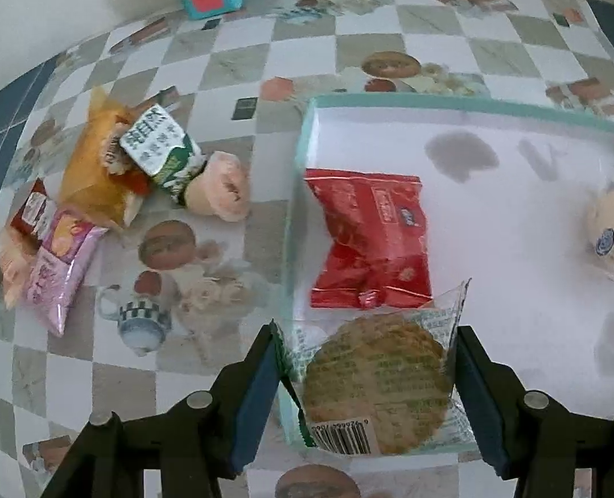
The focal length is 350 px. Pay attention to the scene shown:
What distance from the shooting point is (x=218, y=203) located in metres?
0.221

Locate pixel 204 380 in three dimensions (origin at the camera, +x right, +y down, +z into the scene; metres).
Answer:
(-0.071, 0.086, 0.215)

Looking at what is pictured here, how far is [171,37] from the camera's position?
0.354m

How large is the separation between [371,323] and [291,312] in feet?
0.358

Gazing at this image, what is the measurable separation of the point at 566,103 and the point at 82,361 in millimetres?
480

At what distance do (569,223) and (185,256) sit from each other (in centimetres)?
28.3

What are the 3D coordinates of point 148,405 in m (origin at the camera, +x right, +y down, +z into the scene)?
(-0.117, 0.110, 0.215)

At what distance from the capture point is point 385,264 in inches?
7.17

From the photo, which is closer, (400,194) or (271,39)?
(400,194)

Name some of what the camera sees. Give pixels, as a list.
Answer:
- wrapped cookie (377, 393)

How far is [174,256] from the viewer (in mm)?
249

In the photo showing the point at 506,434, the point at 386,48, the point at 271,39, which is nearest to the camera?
the point at 506,434

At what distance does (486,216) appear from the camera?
8.53 inches

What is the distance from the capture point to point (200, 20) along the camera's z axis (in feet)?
1.173

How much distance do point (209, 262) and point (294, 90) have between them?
16.2 cm

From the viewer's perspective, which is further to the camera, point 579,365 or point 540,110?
point 540,110

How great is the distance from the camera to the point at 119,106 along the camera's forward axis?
0.773 ft

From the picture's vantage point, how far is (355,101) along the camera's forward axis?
9.40 inches
